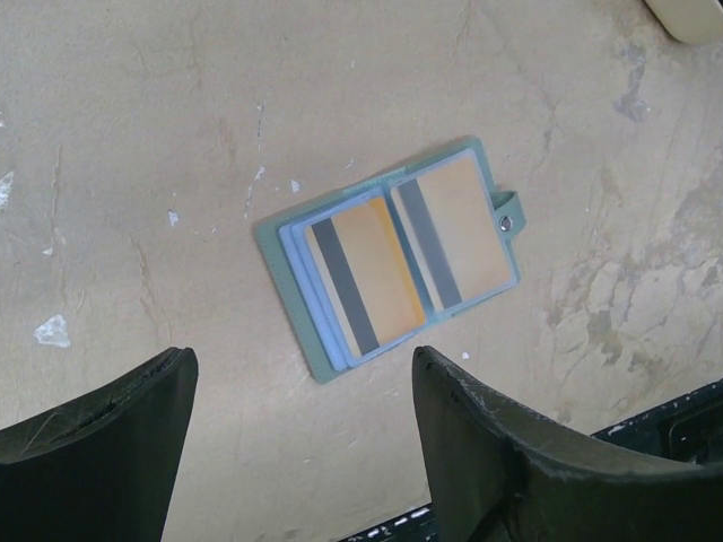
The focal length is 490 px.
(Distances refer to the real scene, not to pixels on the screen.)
how far point 571,238 from point 342,26
A rough figure will do. Use a full sentence.
Taking depth into account, point 571,238 and point 342,26 are 9 inches apart.

how far point 264,370 from point 282,45
A rough figure will do. Use a full sentence.
Taking depth into account, point 264,370 and point 282,45 are 7 inches apart.

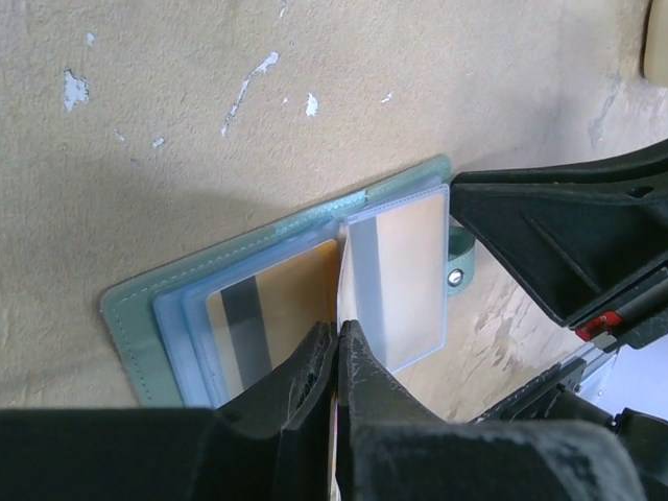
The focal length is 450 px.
how far point 193,49 from point 496,332
A rough figure will do. Use a full sentence.
Taking depth into account, point 193,49 and point 496,332 are 11 inches apart.

how far point 90,99 from point 463,27
A rough figure will do. Use a full sentence.
Taking depth into account, point 90,99 and point 463,27 are 6 inches apart.

